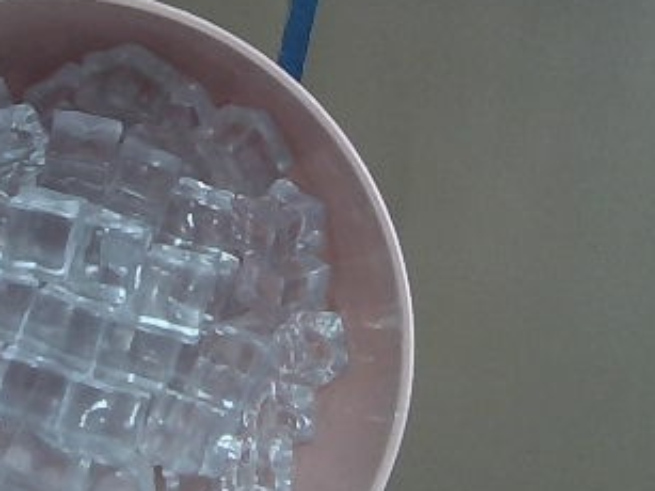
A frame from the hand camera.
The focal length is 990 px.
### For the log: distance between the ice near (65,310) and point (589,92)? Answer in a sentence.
I get 20.6 cm.

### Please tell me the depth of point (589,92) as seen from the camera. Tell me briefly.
Somewhere near 37.1 cm.

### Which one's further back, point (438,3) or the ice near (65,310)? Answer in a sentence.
Point (438,3) is further.

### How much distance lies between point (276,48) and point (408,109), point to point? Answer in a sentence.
The distance is about 5.5 cm.

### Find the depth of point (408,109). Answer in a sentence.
Point (408,109) sits about 36.8 cm away.

